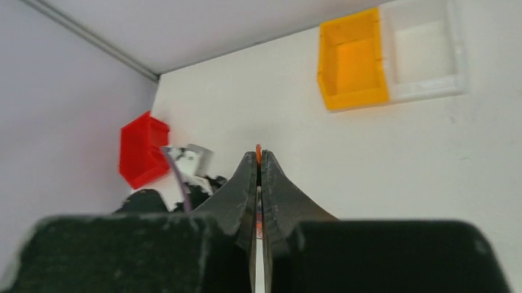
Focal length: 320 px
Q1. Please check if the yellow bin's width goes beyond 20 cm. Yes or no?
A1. No.

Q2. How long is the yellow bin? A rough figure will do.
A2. Approximately 18 cm.

